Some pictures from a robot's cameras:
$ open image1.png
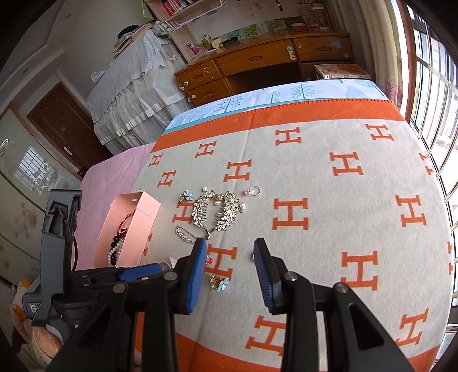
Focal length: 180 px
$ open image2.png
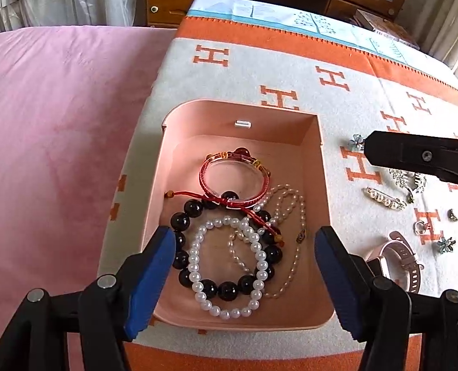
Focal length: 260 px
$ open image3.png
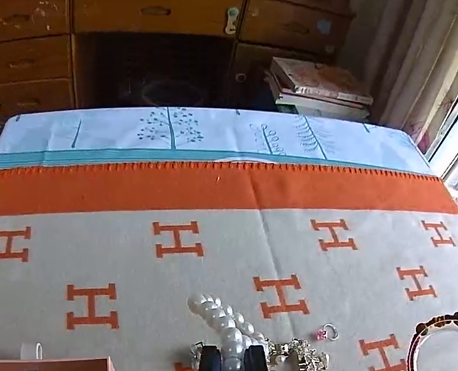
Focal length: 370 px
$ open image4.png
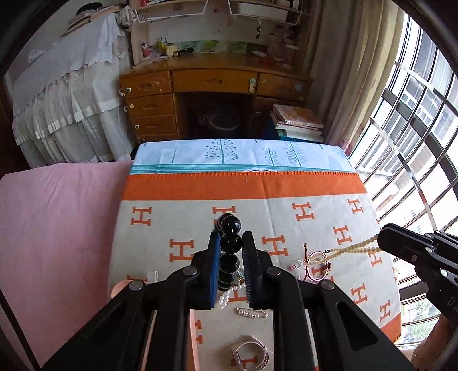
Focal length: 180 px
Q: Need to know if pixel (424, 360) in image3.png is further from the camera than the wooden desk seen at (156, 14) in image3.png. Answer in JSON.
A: {"result": false}
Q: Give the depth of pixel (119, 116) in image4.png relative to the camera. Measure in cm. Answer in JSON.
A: {"result_cm": 98.1}
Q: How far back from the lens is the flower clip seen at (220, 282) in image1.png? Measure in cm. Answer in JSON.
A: {"result_cm": 19.0}
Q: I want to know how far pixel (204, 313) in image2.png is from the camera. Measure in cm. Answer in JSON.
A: {"result_cm": 17.6}
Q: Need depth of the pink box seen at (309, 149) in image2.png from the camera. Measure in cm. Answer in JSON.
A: {"result_cm": 22.8}
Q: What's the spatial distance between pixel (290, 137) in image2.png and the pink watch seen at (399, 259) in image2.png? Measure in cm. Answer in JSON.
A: {"result_cm": 16.7}
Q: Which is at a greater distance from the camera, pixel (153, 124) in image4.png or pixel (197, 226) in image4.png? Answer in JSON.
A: {"result": "pixel (153, 124) in image4.png"}
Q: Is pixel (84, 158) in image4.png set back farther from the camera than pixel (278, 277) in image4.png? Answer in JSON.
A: {"result": true}
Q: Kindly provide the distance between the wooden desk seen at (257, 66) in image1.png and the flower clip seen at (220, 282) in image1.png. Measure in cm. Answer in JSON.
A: {"result_cm": 110.5}
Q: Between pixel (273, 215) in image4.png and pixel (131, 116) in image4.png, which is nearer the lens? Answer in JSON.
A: {"result": "pixel (273, 215) in image4.png"}
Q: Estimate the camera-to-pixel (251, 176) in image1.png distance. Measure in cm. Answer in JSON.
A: {"result_cm": 27.0}
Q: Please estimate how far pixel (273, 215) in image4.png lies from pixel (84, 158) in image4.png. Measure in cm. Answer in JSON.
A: {"result_cm": 148.8}
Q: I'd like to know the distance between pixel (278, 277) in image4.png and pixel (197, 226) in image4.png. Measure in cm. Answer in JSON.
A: {"result_cm": 27.1}
